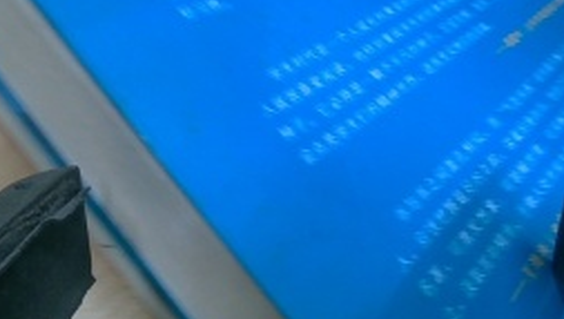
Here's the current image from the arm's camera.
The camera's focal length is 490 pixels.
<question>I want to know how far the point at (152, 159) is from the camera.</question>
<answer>Somewhere near 8 centimetres.</answer>
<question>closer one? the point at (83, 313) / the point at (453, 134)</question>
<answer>The point at (453, 134) is nearer.</answer>
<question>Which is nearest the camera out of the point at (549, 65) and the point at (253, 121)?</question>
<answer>The point at (253, 121), I think.</answer>
